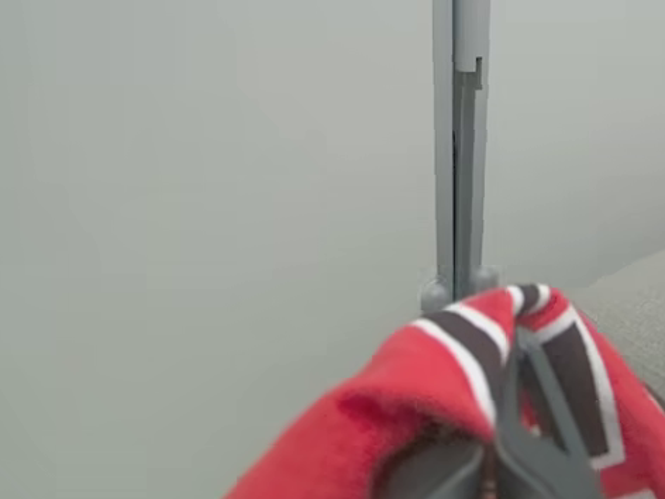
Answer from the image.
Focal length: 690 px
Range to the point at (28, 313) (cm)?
62.2 cm
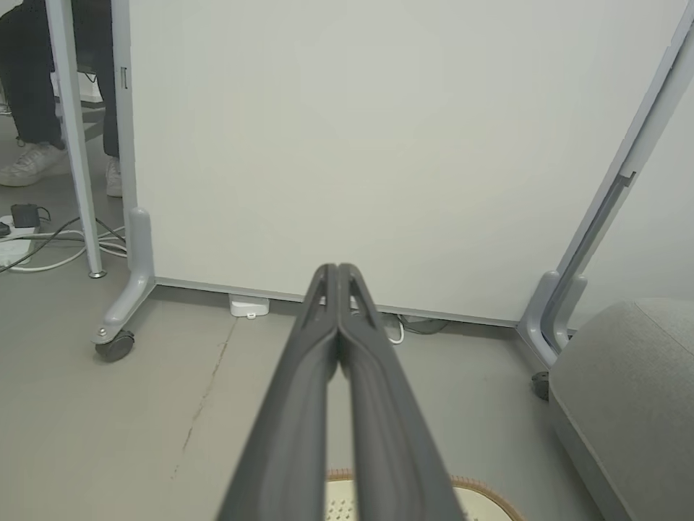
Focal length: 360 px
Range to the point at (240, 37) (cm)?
59.2 cm
